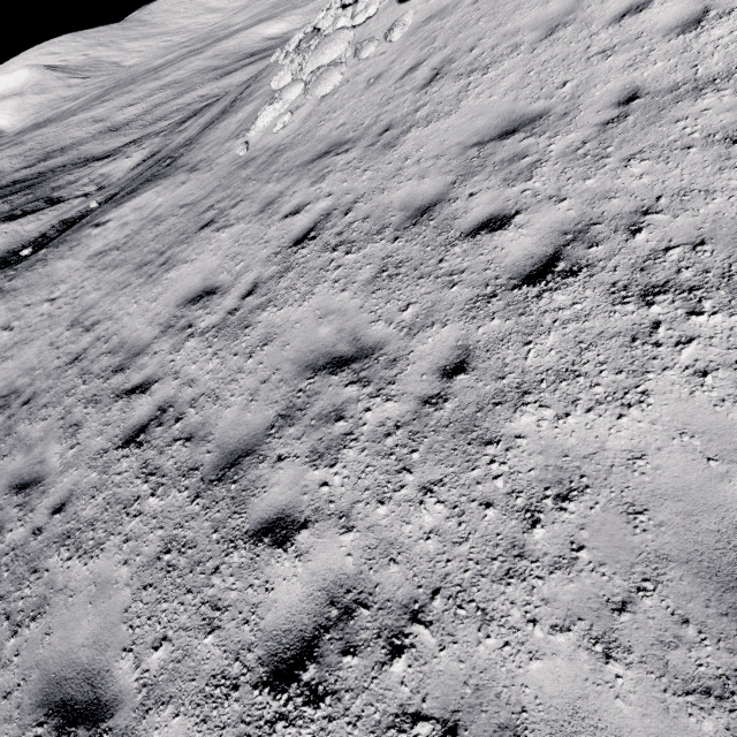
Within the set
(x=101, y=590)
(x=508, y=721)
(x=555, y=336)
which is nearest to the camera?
(x=508, y=721)

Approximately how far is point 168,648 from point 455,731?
2617mm

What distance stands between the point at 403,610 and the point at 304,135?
10501 millimetres

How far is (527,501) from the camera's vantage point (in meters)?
2.75

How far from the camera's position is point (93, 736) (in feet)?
10.5

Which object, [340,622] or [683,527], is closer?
[683,527]

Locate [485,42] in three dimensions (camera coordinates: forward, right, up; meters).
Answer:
(6.88, 2.18, 6.10)

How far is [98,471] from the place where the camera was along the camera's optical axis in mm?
5383

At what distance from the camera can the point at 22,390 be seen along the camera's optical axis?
8375mm

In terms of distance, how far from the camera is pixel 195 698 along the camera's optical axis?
9.89ft

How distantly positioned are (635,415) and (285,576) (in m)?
3.15

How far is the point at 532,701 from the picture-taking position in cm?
217

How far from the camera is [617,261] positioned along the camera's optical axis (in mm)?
3457

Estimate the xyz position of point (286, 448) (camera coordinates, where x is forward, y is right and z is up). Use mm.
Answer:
(4078, -911, -886)

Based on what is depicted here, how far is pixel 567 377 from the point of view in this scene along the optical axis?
10.2 ft

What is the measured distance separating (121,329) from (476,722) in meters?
8.78

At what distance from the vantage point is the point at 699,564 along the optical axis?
2.19 meters

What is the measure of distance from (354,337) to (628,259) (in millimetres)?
2887

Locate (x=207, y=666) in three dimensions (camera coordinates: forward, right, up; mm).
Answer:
(3113, -1357, -2515)

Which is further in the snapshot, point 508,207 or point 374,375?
point 508,207

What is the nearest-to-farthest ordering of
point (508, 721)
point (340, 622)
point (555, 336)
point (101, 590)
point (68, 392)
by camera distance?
point (508, 721)
point (340, 622)
point (555, 336)
point (101, 590)
point (68, 392)

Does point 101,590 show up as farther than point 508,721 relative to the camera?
Yes

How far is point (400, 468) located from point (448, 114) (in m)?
6.18
